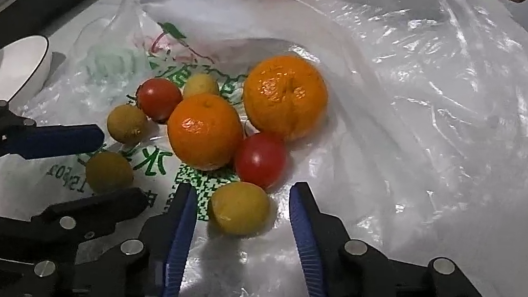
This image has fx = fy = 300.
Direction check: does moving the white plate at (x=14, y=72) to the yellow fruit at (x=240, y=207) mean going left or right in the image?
right
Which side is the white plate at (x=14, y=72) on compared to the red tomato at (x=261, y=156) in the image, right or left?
left
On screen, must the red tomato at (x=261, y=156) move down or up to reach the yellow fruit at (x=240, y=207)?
down
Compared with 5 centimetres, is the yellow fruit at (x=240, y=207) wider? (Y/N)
N
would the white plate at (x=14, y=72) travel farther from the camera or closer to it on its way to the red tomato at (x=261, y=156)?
closer
